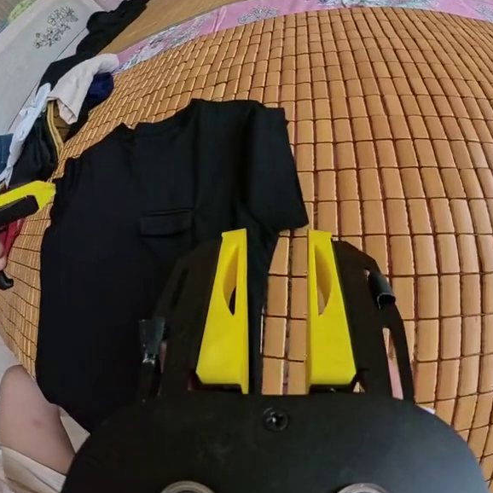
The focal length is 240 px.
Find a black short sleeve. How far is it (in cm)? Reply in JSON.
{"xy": [272, 188], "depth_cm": 26.1}
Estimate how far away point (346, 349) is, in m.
0.064
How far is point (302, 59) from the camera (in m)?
0.339
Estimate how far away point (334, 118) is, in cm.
28.4
